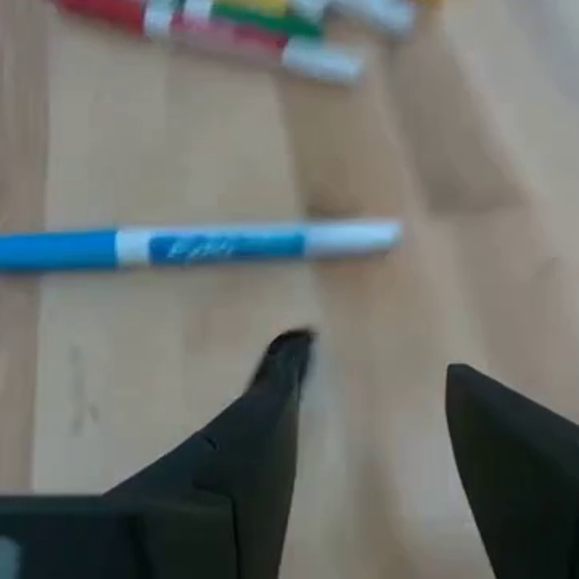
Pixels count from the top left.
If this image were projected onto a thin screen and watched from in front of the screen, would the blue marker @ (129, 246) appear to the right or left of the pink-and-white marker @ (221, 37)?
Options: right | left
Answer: left
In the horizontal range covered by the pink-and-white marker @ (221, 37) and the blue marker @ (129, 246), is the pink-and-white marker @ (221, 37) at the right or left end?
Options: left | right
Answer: right
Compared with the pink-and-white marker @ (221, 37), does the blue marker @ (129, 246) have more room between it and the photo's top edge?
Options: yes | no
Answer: yes
